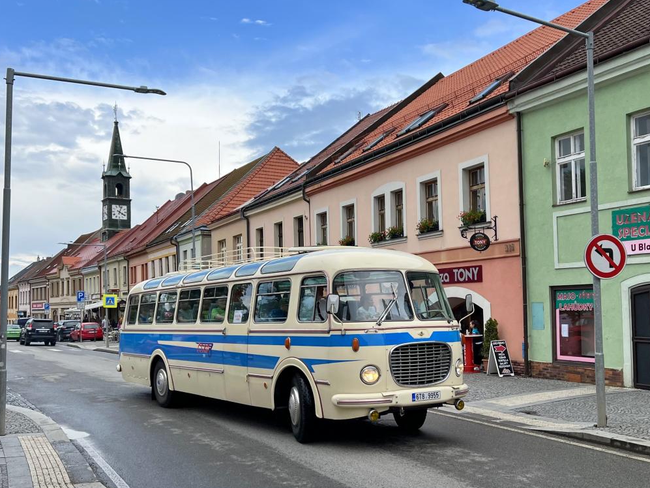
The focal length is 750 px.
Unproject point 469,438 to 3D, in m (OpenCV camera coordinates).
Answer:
(1.94, 2.62, 10.07)

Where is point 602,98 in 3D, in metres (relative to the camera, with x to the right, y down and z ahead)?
(5.80, -3.03, 15.64)

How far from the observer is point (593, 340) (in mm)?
16450

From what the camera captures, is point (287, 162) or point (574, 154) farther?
point (287, 162)

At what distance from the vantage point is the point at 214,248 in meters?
41.4

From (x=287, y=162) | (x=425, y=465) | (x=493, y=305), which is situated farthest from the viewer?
(x=287, y=162)

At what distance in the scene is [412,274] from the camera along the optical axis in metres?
10.3

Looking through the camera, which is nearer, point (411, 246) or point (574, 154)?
point (574, 154)

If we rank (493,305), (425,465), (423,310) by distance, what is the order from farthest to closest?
(493,305)
(423,310)
(425,465)

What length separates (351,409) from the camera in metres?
9.29

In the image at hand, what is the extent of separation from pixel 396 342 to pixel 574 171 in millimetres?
9009

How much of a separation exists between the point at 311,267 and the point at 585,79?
8.76 m

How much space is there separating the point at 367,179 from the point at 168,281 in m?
11.7

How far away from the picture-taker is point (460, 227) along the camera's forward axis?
19951mm

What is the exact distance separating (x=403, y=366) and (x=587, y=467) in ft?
8.00

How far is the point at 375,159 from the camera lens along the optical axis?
24409 millimetres

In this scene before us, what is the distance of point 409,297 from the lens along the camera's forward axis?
32.9 ft

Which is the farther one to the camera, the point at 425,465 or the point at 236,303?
the point at 236,303

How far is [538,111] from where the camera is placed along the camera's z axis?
1748 cm

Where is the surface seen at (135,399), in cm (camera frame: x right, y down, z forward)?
(-388, 319, 1530)

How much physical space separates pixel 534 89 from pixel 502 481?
1187 cm

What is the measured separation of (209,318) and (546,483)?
6.93 m

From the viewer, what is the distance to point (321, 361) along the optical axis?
9624 millimetres
